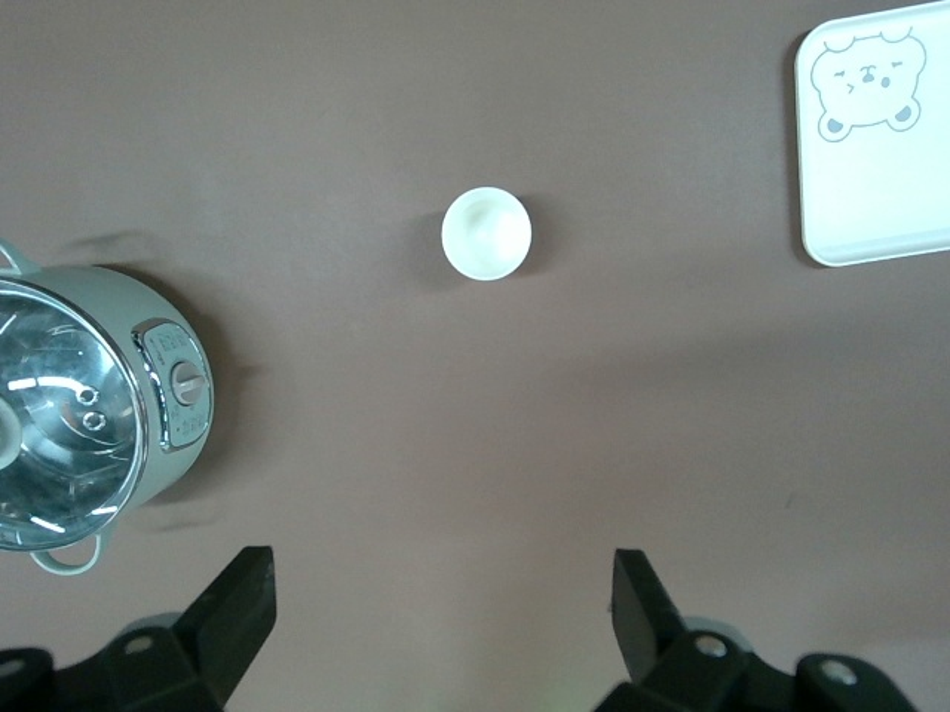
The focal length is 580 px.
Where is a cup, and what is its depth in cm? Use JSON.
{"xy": [486, 233], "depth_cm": 52.4}
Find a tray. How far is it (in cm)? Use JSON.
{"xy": [876, 134], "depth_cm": 53.6}
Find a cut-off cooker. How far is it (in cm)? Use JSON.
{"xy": [89, 416], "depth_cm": 55.0}
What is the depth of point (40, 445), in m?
0.561
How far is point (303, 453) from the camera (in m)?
0.619
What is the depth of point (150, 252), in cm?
58.2
